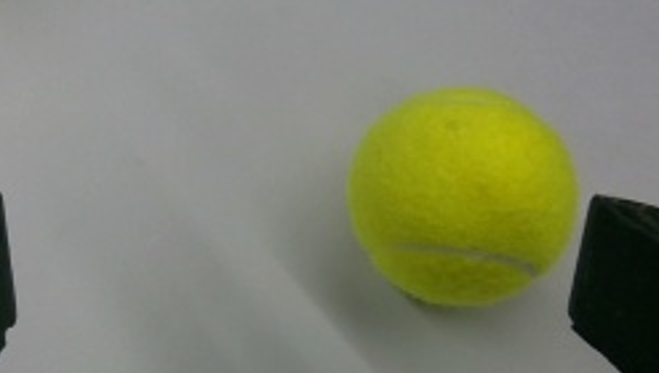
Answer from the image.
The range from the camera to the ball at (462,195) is 16 cm.
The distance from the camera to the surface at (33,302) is 18 cm.
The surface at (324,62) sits 25 cm from the camera.
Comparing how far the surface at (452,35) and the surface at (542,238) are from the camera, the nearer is the surface at (542,238).
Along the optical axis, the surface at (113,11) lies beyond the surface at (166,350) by 6 cm.
